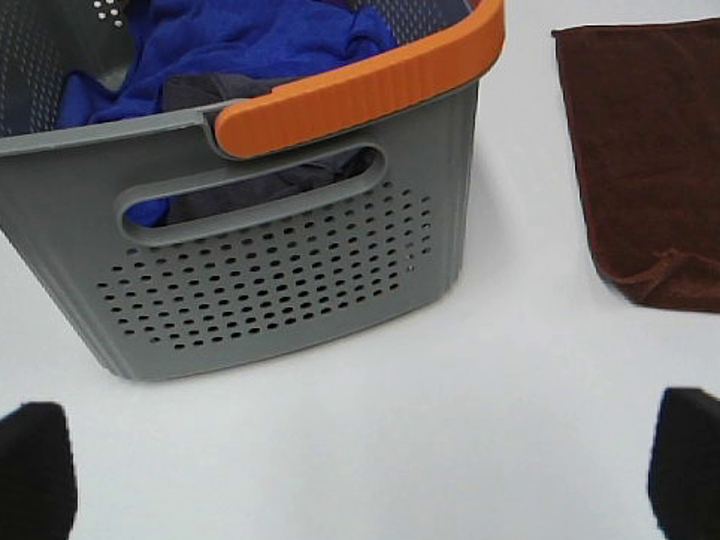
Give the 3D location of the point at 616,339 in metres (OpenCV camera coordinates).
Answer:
(0.146, 0.039, 0.422)

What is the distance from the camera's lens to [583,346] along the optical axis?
0.42 m

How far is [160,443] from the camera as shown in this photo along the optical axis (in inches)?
15.95

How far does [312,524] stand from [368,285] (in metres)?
0.12

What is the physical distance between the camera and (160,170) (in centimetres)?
30.3

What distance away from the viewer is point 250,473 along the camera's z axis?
38.9cm

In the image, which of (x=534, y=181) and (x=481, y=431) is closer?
(x=481, y=431)

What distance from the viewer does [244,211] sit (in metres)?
0.34

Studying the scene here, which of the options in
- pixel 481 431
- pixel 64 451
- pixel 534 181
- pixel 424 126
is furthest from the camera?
pixel 534 181

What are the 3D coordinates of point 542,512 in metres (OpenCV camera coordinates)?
(0.089, 0.117, 0.362)

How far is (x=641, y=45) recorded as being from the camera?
23.73 inches

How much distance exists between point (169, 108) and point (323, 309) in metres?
0.19

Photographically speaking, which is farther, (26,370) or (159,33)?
(159,33)

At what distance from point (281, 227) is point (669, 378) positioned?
0.23 metres

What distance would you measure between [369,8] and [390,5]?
0.04m

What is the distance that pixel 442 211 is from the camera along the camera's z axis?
15.13 inches

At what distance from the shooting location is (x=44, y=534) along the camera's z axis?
110 mm

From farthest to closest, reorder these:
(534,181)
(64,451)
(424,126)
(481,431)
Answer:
(534,181) > (481,431) > (424,126) > (64,451)

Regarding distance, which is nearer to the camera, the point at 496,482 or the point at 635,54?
the point at 496,482

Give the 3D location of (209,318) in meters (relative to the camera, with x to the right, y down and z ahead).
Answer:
(-0.079, 0.026, 0.389)

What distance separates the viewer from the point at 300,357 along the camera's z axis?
43.4 cm

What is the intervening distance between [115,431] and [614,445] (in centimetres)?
26.7

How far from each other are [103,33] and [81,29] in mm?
19
